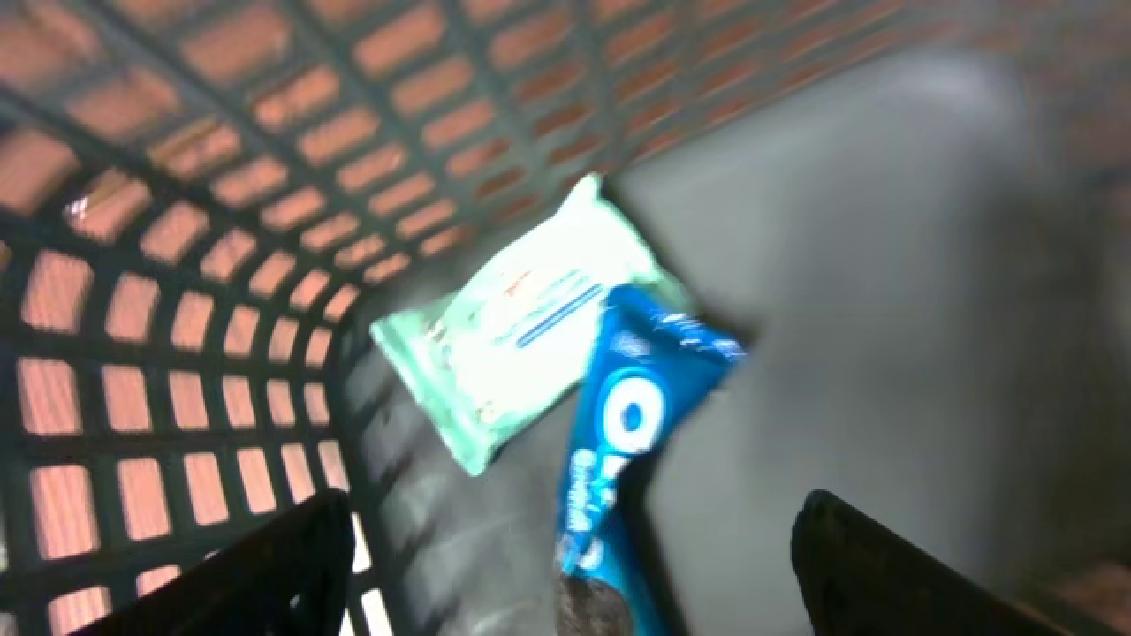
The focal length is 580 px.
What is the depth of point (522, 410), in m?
0.260
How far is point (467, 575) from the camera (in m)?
0.272
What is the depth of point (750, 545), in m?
0.251
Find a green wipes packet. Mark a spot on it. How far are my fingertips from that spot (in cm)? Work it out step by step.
Where the fingertips would meet: at (563, 522), depth ≈ 9.5 cm
Green wipes packet: at (485, 350), depth ≈ 26.0 cm
Forward = object depth − fingertip depth = 26.0 − 9.5 = 16.5 cm
Right of the fingertips ≈ -3.7 cm
Down from the fingertips ≈ -1.9 cm
Distance = √(forward² + right² + down²) = √(16.5² + (-3.7)² + (-1.9)²) = 17.0 cm
